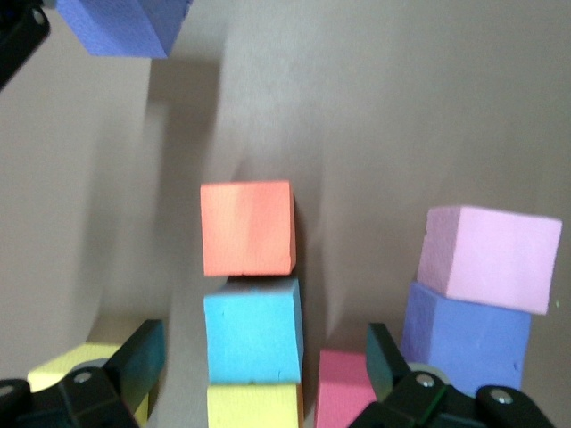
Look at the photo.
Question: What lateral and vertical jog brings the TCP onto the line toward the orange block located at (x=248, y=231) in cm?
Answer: Left 1.6 centimeters and up 4.8 centimeters.

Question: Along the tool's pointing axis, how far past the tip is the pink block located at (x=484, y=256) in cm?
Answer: Roughly 5.6 centimeters.

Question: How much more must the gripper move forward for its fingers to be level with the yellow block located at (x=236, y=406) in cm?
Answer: Roughly 5.4 centimeters.

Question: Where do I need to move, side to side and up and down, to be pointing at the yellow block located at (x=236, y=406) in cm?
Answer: Left 2.3 centimeters and down 6.6 centimeters.

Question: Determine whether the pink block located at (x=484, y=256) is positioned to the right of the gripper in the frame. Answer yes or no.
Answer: Yes.

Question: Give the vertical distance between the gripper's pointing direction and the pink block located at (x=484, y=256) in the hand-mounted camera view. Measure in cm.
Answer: Up 3.3 centimeters.

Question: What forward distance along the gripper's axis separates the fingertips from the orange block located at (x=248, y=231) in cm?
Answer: Roughly 6.6 centimeters.

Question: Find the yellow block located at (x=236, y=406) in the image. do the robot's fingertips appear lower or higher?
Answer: Higher.

